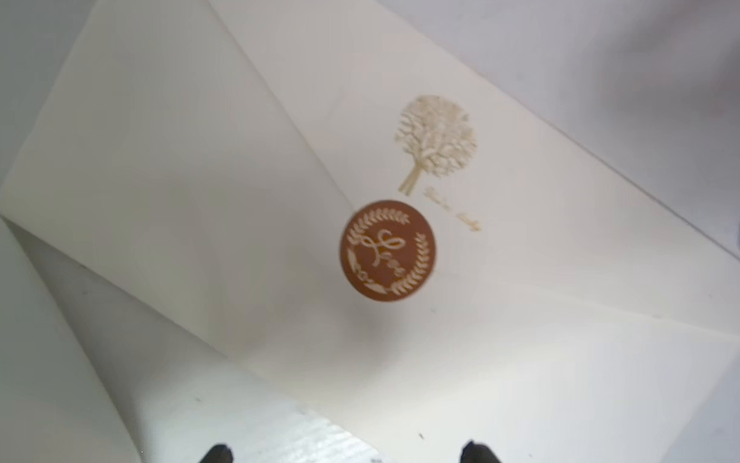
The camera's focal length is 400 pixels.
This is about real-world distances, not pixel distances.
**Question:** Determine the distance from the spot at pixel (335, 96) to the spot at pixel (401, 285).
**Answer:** approx. 0.057 m

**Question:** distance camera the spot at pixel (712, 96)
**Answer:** approx. 0.123 m

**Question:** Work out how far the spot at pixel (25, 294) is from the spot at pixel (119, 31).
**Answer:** approx. 0.074 m

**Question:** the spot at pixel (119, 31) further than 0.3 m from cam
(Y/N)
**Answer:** N

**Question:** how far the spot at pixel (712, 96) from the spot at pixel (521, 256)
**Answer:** approx. 0.069 m

